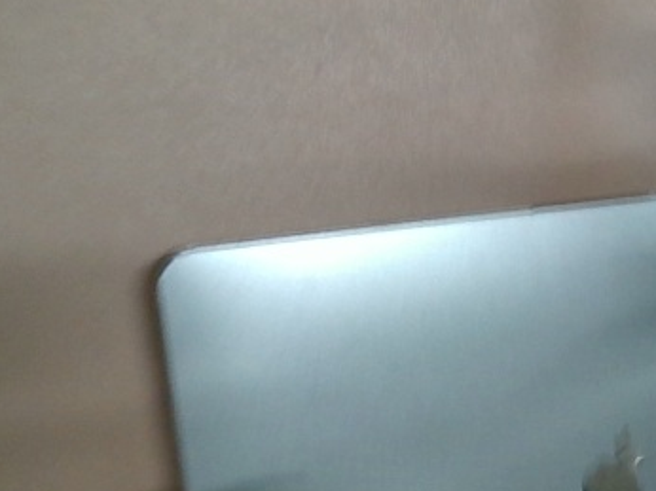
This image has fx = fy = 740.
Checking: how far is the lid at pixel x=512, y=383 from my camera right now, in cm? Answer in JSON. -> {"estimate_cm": 24.7}
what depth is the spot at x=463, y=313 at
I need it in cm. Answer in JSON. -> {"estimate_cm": 23.8}
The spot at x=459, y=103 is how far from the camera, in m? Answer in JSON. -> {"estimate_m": 0.236}
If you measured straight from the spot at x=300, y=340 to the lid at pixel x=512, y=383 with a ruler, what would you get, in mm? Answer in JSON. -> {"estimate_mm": 79}
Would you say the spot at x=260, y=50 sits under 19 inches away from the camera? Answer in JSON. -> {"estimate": true}
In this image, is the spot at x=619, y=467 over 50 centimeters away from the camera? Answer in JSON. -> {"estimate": false}
